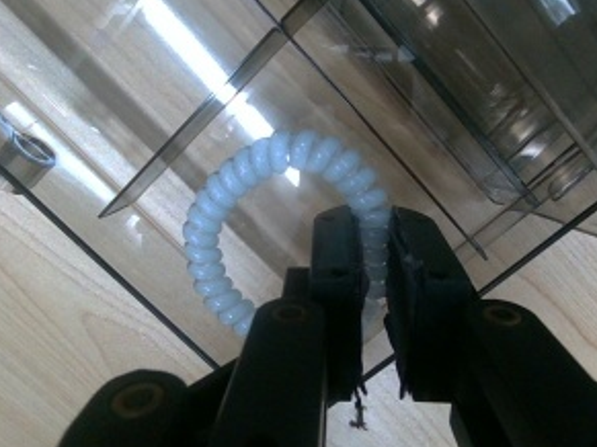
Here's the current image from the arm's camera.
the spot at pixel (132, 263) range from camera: 0.115 m.
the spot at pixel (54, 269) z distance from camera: 0.163 m.
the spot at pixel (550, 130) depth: 0.147 m.
